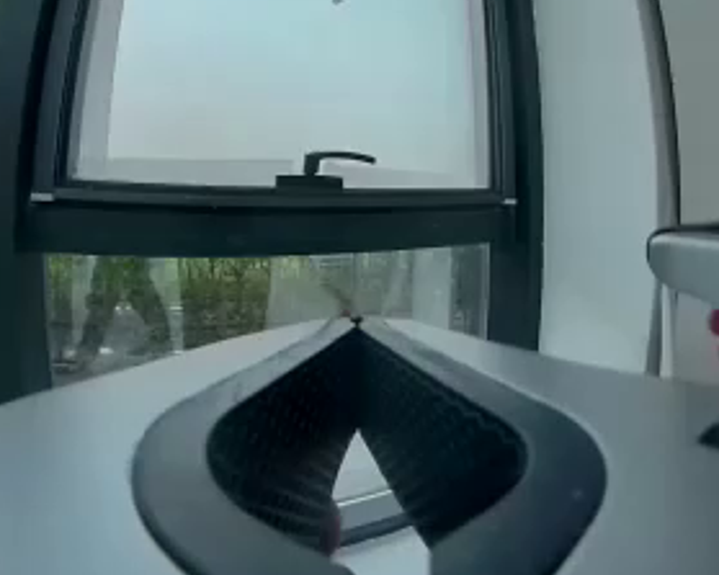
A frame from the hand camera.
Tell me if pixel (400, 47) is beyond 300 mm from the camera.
yes
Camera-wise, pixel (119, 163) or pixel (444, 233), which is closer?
Of pixel (119, 163) and pixel (444, 233), the shallower in depth is pixel (119, 163).
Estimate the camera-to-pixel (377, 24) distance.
Pixel (377, 24) sits 630 mm from the camera.
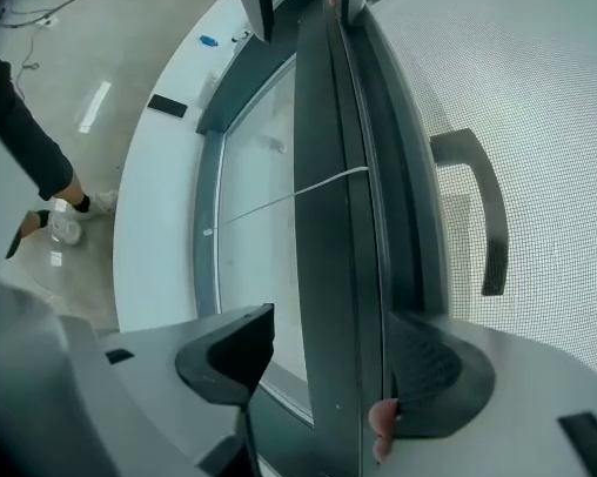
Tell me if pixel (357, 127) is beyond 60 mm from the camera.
yes
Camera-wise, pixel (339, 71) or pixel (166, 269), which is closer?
Of pixel (339, 71) and pixel (166, 269), the shallower in depth is pixel (339, 71).
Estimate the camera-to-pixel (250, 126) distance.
Pixel (250, 126) sits 517 mm from the camera.
